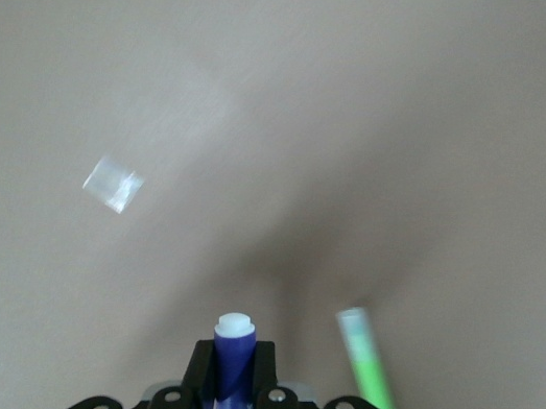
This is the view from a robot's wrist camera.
Looking through the camera, the point at column 34, row 192 is about 9.0 inches away.
Depth-wise, of the point at column 280, row 284 and the point at column 182, row 391, the nearer is the point at column 182, row 391.
The point at column 355, row 18 sits 9.3 inches from the camera.
The depth of the point at column 457, row 355 is 10.5 inches.
